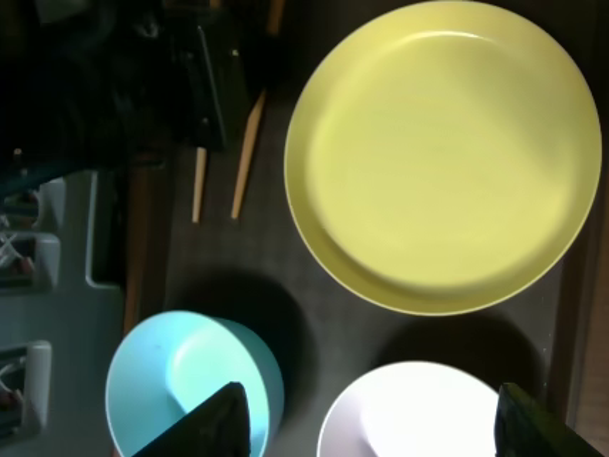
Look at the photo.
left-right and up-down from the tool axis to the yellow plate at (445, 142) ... 47 millimeters right and 16 millimeters up
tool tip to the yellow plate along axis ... 217 millimeters
